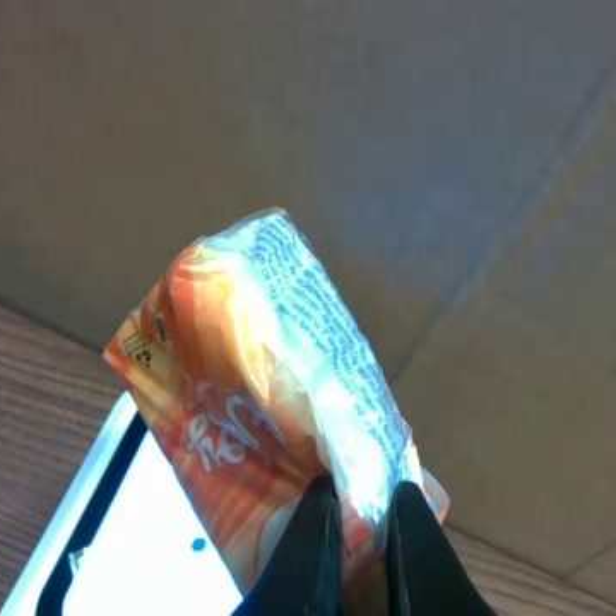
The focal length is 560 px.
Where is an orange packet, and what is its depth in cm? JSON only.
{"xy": [238, 351], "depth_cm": 8.7}
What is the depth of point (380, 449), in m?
0.09
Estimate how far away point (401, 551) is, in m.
0.07
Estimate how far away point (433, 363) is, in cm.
25.6
